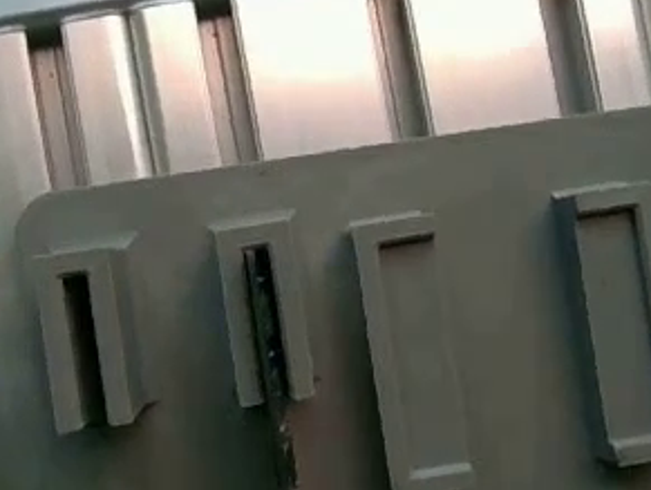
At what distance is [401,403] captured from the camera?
0.621 feet

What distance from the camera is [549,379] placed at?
20.2 centimetres

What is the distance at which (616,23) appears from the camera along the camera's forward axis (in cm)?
21.2

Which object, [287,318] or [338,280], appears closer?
[287,318]

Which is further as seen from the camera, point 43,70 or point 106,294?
point 43,70

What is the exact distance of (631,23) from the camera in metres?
0.212

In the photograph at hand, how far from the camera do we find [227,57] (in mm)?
204

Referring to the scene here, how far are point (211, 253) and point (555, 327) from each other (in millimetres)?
78

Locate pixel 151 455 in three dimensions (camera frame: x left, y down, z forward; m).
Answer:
(0.039, 0.047, 0.194)

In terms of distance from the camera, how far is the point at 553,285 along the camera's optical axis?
202 millimetres

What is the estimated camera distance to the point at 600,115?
0.205 meters

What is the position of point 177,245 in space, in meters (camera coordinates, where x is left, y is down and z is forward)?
(0.033, 0.000, 0.194)

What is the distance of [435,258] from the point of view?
0.193 metres

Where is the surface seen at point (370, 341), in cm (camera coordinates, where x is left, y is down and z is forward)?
(-0.9, 2.0, 18.7)

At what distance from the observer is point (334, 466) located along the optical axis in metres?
0.197

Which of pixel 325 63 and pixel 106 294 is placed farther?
pixel 325 63

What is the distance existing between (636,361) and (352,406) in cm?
6.1

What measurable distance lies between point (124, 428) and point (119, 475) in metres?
0.010

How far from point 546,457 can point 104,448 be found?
9.8 cm

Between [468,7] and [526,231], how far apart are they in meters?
0.053

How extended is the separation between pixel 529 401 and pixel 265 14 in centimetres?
10.5
